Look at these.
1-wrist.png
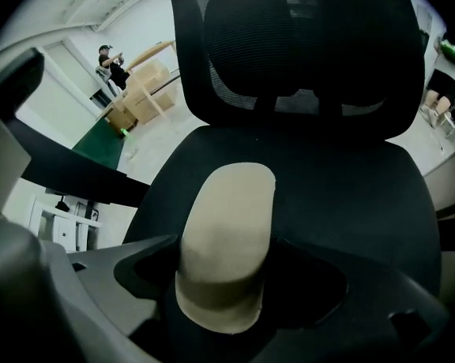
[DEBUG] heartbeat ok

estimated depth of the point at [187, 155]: 20.1cm
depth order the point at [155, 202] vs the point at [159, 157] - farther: the point at [159, 157]
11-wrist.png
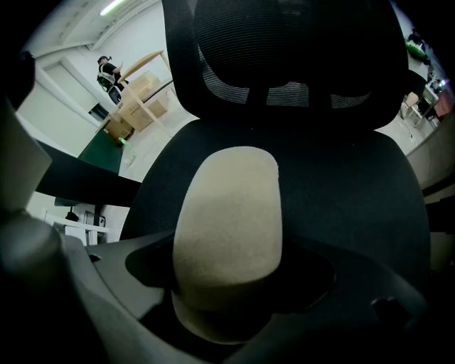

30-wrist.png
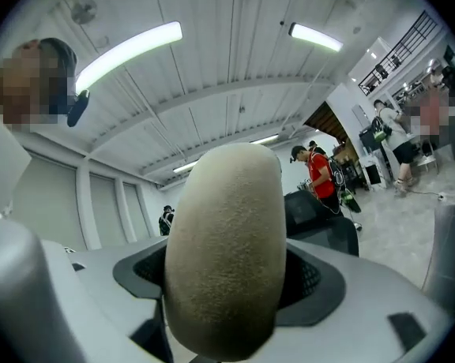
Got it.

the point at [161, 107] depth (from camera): 155.4cm
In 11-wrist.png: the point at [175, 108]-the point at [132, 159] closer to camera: the point at [132, 159]
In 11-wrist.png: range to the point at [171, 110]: 127.8cm
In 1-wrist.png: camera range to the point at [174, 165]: 19.4cm
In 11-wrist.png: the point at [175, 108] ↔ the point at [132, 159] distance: 91.0cm
